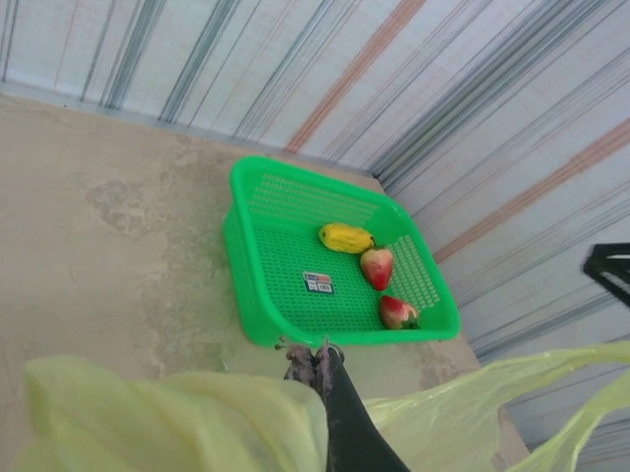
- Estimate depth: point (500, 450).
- 64.9 cm from the camera.
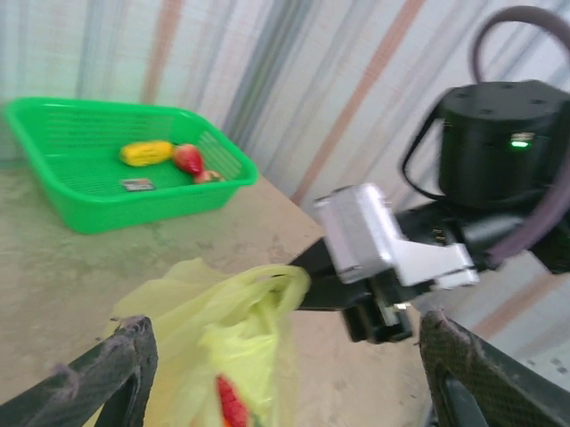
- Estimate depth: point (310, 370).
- 50.3 cm from the camera.
